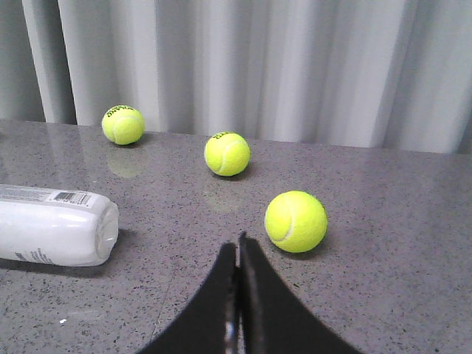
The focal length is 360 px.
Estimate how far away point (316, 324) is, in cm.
7.0
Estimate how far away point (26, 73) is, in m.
0.698
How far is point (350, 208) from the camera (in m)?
0.484
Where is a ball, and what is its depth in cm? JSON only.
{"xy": [295, 222], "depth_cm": 36.7}
